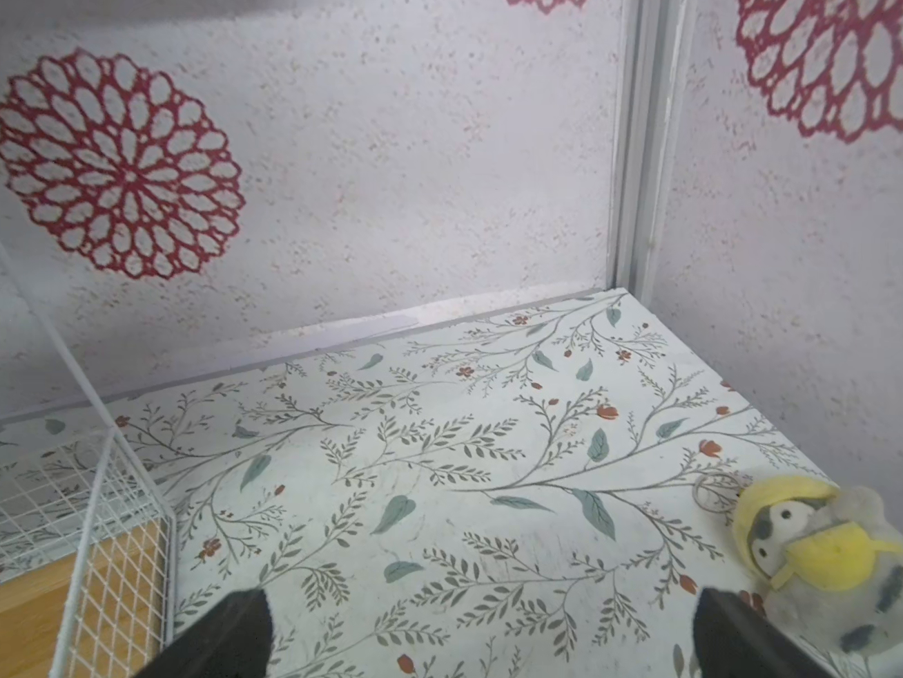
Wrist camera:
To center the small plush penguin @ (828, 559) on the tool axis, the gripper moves 6.0 in right and 3.0 in down.
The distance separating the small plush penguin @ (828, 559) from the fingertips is 7.4 in.
